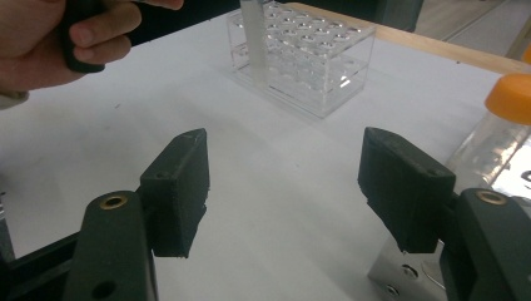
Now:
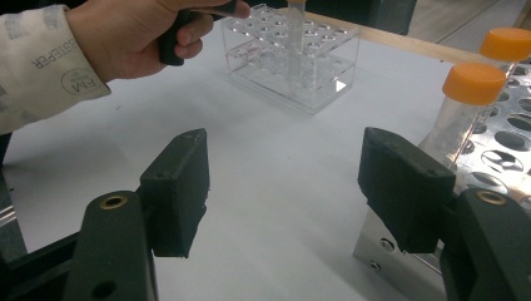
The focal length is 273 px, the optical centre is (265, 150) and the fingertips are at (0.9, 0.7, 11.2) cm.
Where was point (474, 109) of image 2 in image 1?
[519, 127]
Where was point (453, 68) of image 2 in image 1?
[501, 80]
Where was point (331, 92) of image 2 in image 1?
[342, 94]
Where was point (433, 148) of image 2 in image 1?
[465, 166]
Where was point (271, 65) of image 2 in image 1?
[279, 64]
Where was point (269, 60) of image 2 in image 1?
[277, 59]
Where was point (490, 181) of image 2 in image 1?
out of view
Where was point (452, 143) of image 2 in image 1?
[488, 162]
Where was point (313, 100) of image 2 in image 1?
[324, 103]
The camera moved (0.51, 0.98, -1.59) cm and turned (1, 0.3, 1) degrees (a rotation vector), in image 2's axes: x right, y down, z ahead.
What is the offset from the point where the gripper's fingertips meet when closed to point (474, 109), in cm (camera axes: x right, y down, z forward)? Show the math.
In image 1: (519, 127)
Lens distortion: small
With the camera's turn undone = (519, 127) rotated by (-1, -0.3, -1) degrees = (516, 128)
Disparity in x = 516 - 474 = 42 px
Pixels from centre = 516 - 265 = 251 px
Depth = (focal length * move right - pixels from centre * move ahead) / disparity = (273 * 0.51 - 251 * (-1.59)) / 42 = (139.23 - (-399.09)) / 42 = 538.32 / 42 = 12.8 cm
Right of the camera = (x - centre x) * depth / focal length = (474 - 265) * 12.8 / 273 = 9.8 cm
Down from the camera = (y - centre y) * depth / focal length = (109 - 150) * 12.8 / 273 = -1.9 cm
From the fingertips = (right, down, depth) - fingertips = (9.8, -1.9, 12.8) - (0.9, 0.7, 11.2) = (8.9, -2.6, 1.6) cm
Is that point where the fingertips would close? no
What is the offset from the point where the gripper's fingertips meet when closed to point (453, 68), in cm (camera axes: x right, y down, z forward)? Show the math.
In image 1: (501, 80)
Lens distortion: small
With the camera's turn undone = (501, 80) rotated by (-1, -0.3, -1) degrees = (496, 81)
Disparity in x = 496 - 453 = 43 px
Pixels from centre = 496 - 265 = 231 px
Depth = (focal length * move right - pixels from centre * move ahead) / disparity = (273 * 0.51 - 231 * (-1.59)) / 43 = (139.23 - (-367.29)) / 43 = 506.52 / 43 = 11.8 cm
Right of the camera = (x - centre x) * depth / focal length = (453 - 265) * 11.8 / 273 = 8.1 cm
Down from the camera = (y - centre y) * depth / focal length = (68 - 150) * 11.8 / 273 = -3.5 cm
From the fingertips = (right, down, depth) - fingertips = (8.1, -3.5, 11.8) - (0.9, 0.7, 11.2) = (7.2, -4.2, 0.6) cm
Is that point where the fingertips would close? no
